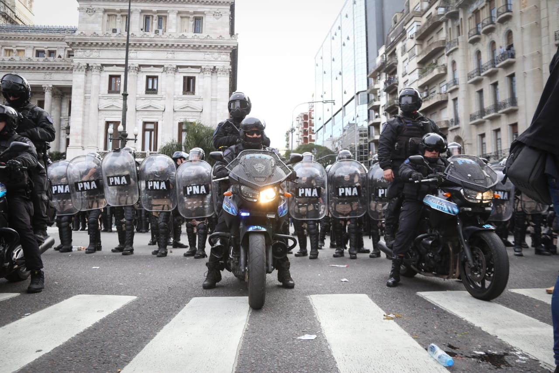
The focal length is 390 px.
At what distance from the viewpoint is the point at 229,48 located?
45.1 metres

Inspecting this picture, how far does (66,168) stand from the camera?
8469 mm

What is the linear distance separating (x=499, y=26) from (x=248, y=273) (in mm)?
31188

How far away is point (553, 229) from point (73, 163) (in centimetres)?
813

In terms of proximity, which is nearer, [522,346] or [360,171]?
[522,346]

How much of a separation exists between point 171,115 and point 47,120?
40536 mm

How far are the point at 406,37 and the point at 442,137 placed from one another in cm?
4326

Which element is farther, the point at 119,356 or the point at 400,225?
the point at 400,225

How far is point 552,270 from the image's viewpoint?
18.5ft

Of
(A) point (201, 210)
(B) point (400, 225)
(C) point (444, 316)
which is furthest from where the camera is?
(A) point (201, 210)

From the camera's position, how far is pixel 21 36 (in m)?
53.3

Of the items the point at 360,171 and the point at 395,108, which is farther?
the point at 395,108

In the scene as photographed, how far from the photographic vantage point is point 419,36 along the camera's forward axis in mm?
38625

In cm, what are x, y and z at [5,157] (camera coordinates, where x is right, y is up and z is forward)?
(-284, 30, 403)

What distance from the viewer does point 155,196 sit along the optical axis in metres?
7.72

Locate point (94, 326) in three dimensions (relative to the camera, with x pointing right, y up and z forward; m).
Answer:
(-1.40, -1.05, 2.93)

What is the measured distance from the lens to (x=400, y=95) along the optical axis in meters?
5.01

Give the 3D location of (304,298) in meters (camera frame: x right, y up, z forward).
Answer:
(0.25, -1.09, 3.80)

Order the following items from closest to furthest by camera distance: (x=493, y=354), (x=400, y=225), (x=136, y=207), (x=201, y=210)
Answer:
(x=493, y=354) → (x=400, y=225) → (x=201, y=210) → (x=136, y=207)

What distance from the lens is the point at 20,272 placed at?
4441 millimetres

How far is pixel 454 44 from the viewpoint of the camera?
32531mm

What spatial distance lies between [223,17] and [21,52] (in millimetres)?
29903

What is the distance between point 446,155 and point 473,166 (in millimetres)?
1006
